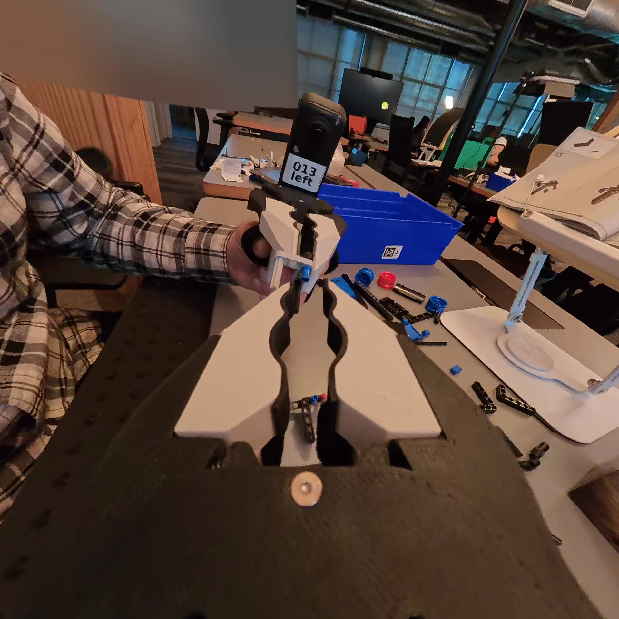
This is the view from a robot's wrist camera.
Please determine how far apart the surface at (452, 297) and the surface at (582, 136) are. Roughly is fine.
My estimate is 0.28 meters.
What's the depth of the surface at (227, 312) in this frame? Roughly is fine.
Roughly 0.36 meters.
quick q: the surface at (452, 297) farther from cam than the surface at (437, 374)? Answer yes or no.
Yes.
